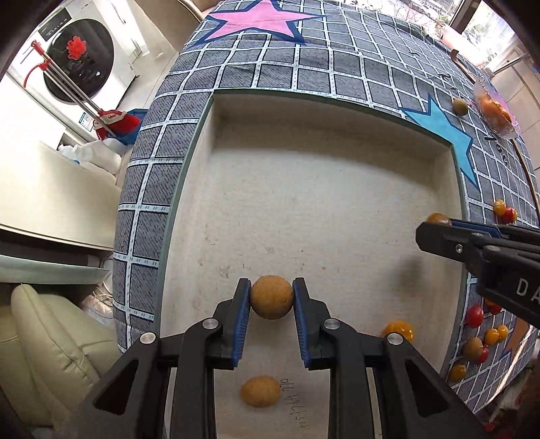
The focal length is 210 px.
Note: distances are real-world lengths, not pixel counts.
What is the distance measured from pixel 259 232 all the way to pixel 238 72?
0.169 metres

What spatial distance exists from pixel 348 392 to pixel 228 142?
0.554 ft

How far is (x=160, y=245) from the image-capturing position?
0.461 ft

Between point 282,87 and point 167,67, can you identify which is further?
point 167,67

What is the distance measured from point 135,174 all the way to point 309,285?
169 millimetres

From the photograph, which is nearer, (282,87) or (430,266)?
(430,266)

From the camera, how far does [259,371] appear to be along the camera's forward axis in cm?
12.2

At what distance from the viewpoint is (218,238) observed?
0.458ft

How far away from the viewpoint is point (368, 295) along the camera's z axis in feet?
0.427

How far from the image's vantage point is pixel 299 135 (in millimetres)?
152

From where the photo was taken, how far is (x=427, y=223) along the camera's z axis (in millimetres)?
103

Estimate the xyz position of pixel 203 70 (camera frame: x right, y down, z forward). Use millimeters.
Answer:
(-76, -177, 171)

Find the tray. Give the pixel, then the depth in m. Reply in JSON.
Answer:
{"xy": [209, 142], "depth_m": 0.138}

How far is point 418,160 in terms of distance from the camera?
5.87 inches

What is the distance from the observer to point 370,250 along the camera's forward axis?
5.35 inches

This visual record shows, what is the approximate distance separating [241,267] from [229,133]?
0.106 m

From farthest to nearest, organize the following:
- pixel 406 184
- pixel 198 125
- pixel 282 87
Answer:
pixel 282 87
pixel 406 184
pixel 198 125

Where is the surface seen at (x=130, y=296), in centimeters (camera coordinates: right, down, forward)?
(-11.3, 5.3, 13.2)
